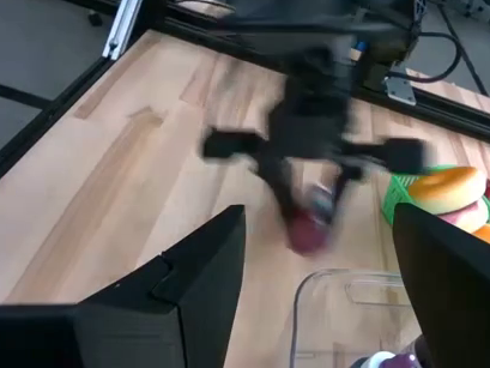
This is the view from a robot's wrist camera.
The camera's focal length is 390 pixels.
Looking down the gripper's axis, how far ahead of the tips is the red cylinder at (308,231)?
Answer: About 20.0 centimetres.
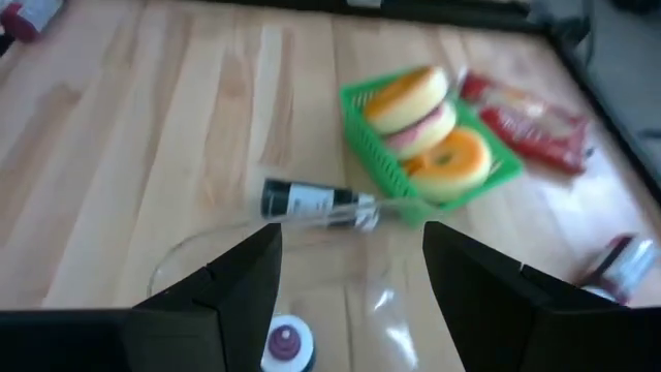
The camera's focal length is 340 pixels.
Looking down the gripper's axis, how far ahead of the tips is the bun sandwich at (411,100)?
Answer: About 20.2 centimetres.
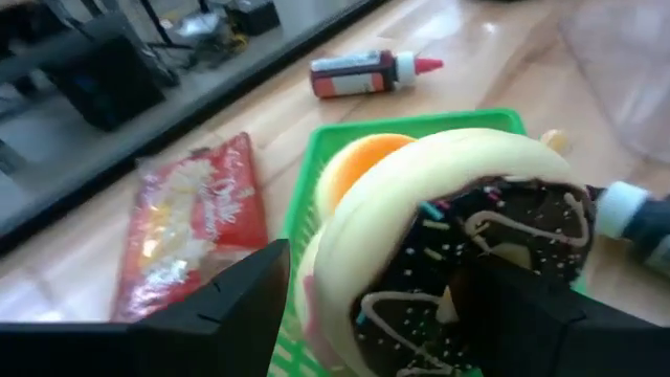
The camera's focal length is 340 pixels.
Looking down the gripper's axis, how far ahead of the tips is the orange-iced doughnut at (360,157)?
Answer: About 5.9 centimetres.
